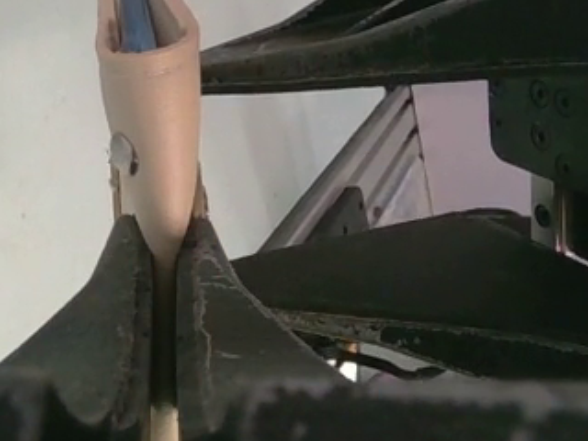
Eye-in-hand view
* **point x=171, y=280 z-depth (cm):** 11.5
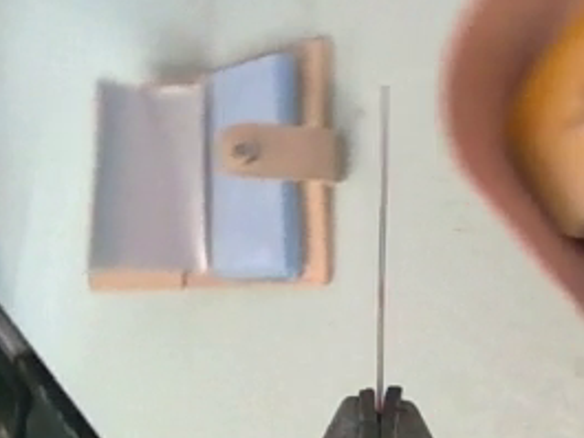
* **point x=530, y=190 z-depth (cm):** 28.4
